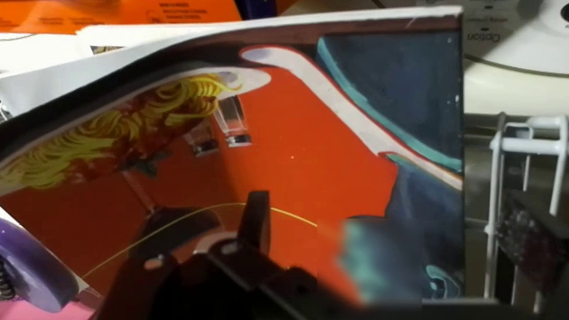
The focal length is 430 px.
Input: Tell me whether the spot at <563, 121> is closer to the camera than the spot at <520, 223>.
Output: Nope
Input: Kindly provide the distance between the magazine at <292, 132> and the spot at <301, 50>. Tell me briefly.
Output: Roughly 4.1 cm in a straight line.
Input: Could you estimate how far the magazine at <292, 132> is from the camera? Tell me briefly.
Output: Estimated at 19.1 cm.
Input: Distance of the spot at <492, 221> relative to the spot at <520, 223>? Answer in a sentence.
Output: They're about 6.5 cm apart.
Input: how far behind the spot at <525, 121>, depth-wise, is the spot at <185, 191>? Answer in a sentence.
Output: The spot at <185, 191> sits 3.5 cm further back.
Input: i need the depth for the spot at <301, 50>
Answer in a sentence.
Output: It's roughly 16.3 cm from the lens.
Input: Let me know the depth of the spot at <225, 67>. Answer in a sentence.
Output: It's roughly 17.9 cm from the lens.
